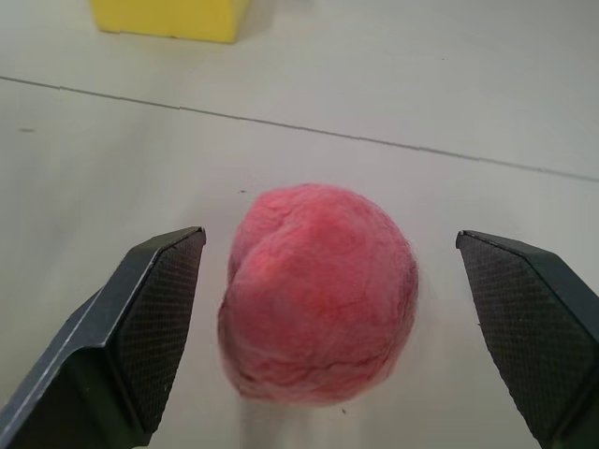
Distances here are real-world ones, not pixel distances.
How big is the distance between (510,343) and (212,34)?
221 millimetres

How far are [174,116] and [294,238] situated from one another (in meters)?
0.132

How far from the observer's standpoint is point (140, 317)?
64 millimetres

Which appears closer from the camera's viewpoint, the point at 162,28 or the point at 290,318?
the point at 290,318

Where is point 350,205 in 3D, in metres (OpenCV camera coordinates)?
(0.014, -0.004, 0.093)

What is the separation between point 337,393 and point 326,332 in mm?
17

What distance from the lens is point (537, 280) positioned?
0.223 feet

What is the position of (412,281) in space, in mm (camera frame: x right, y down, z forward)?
(31, 15, 98)

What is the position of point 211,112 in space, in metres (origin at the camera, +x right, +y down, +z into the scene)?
(-0.042, -0.056, 0.188)

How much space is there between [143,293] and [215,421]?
0.186ft

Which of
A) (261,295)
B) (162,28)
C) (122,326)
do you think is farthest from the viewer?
(162,28)

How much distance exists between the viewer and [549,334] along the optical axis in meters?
0.064

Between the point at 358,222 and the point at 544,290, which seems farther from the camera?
the point at 358,222

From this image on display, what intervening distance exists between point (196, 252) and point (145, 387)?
35 millimetres

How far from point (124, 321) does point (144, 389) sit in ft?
0.046

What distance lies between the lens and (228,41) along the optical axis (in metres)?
0.224

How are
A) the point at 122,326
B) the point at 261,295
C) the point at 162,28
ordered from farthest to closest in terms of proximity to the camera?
the point at 162,28
the point at 261,295
the point at 122,326

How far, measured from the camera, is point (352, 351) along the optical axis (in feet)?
0.264

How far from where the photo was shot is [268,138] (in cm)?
17.8

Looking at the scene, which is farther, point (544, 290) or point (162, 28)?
point (162, 28)

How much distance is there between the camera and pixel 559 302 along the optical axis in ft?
0.205

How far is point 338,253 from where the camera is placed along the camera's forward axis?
0.277 ft

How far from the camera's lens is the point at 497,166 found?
17.5 centimetres
